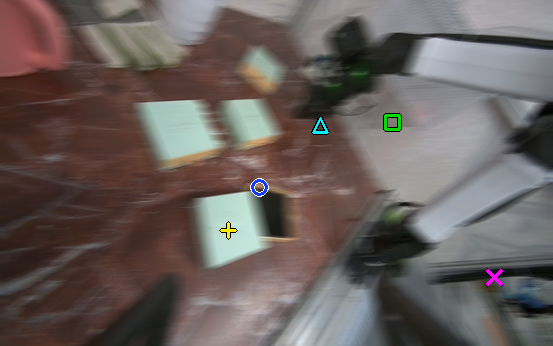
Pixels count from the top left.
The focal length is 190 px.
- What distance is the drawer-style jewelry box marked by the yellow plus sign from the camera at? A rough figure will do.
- 11 in
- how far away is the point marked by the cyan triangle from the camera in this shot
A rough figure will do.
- 25 in
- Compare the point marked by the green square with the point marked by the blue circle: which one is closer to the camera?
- the point marked by the blue circle
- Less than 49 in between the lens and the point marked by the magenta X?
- yes
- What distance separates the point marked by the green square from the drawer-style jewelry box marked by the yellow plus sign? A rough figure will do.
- 26 in
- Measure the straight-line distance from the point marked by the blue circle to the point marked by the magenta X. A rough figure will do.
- 30 in
